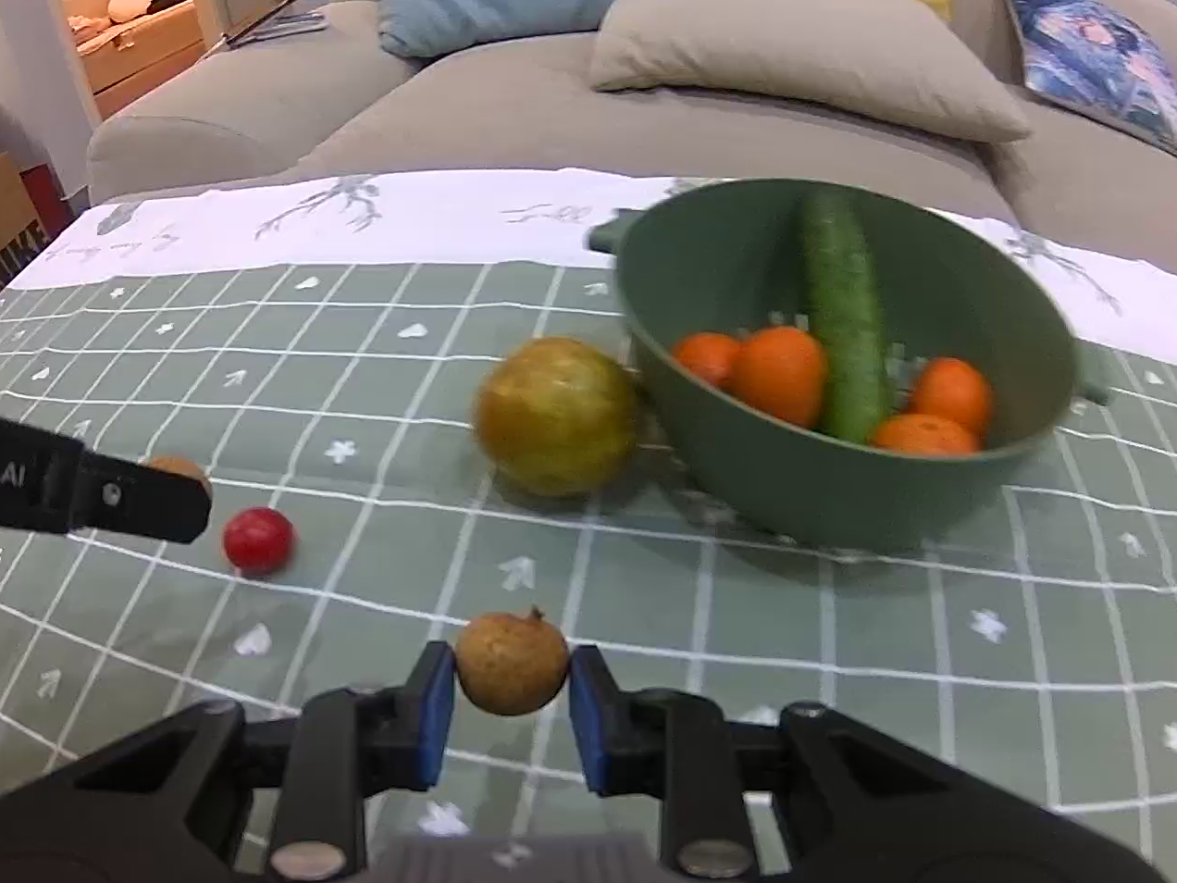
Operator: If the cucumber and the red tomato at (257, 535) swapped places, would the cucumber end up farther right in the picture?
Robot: no
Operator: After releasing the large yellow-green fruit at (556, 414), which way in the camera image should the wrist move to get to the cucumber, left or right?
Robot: right
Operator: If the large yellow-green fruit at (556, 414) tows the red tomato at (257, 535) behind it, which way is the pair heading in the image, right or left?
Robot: right
